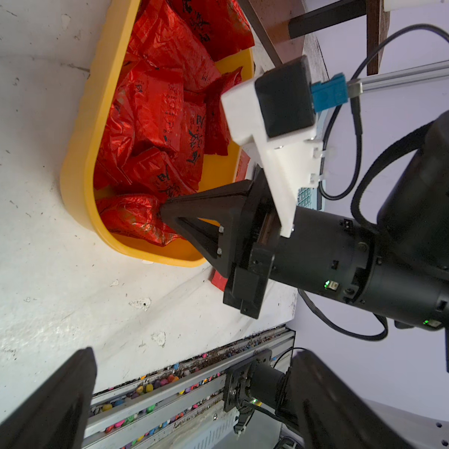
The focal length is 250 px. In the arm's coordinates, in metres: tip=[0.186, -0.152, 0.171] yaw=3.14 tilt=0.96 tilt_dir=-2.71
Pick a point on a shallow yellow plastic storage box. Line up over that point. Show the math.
Shallow yellow plastic storage box: at (179, 254)
Spot straight below the gripper: (33, 276)
Gap right in the picture ≈ 0.098 m
Gap up in the picture ≈ 0.005 m
Picture right, in the arm's axes = (cos(yaw), sin(yaw)) = (cos(3.14), sin(3.14)) = (-1.000, 0.002)
Picture up, in the arm's axes = (-sin(yaw), cos(yaw)) = (-0.002, -1.000)
Move = gap right × picture right + gap up × picture up = 0.098 × (-1.000, 0.002) + 0.005 × (-0.002, -1.000) = (-0.098, -0.005) m
New position = tip + move = (0.186, -0.152) + (-0.098, -0.005) = (0.088, -0.157) m
Distance to move = √((-0.098)² + (-0.005)²) = 0.098 m
Lined up to begin with (within 0.02 m)? 0.098 ≥ 0.02, so no
